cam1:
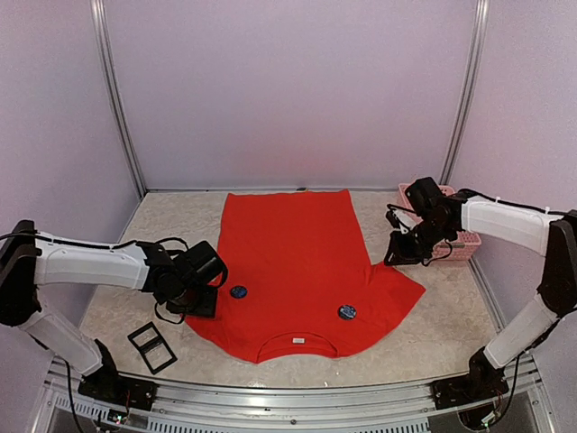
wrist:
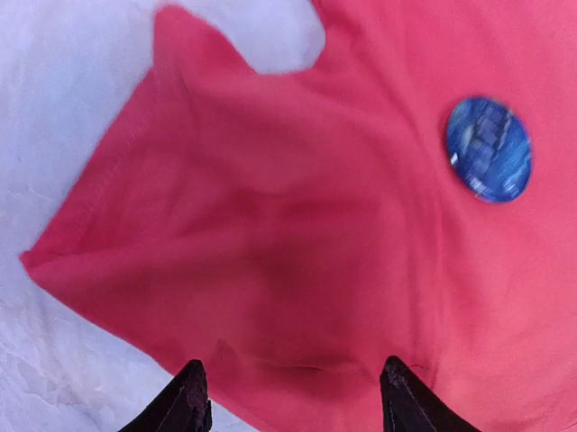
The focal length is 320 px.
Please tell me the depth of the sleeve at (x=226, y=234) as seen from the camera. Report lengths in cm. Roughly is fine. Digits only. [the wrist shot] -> 12
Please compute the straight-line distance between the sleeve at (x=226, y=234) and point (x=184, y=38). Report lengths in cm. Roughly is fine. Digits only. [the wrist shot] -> 8
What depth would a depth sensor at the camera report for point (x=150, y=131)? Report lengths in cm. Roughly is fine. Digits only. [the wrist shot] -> 12
